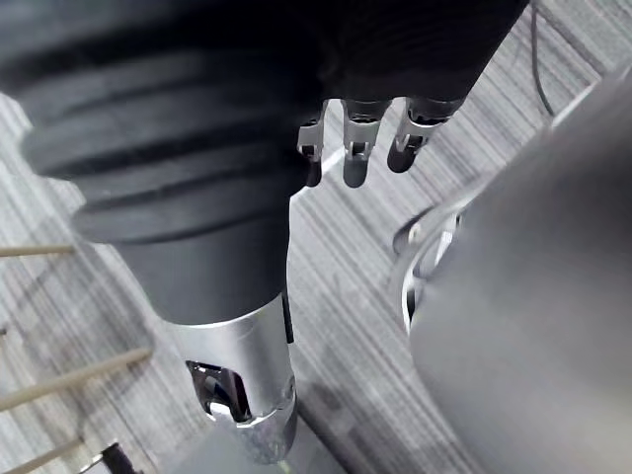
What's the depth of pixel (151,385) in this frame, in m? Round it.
Depth: 0.74 m.
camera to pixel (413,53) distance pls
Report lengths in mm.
Looks like 71 mm.
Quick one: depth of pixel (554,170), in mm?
The camera is 102 mm from pixel (554,170).
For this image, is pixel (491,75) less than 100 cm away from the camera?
Yes.
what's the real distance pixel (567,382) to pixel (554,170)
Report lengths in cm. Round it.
About 7 cm.
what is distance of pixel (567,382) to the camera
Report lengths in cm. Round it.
Around 8 cm.
